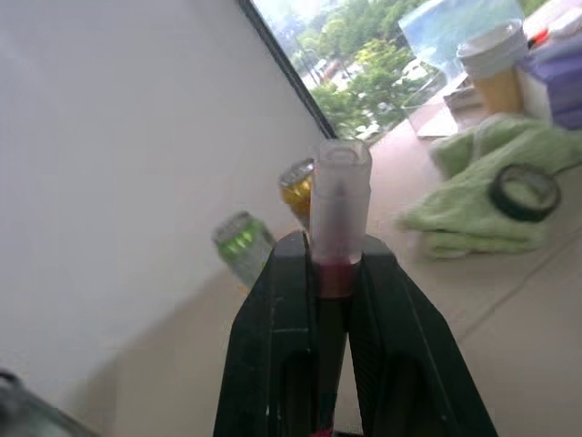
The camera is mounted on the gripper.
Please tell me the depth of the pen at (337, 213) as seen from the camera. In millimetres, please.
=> The depth is 73 mm.
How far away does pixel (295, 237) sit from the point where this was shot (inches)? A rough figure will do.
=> Estimated at 3 in.
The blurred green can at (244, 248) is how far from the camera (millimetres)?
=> It's 395 mm away.
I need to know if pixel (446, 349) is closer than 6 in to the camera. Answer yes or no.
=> Yes
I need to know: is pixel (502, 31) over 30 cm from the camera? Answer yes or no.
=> Yes
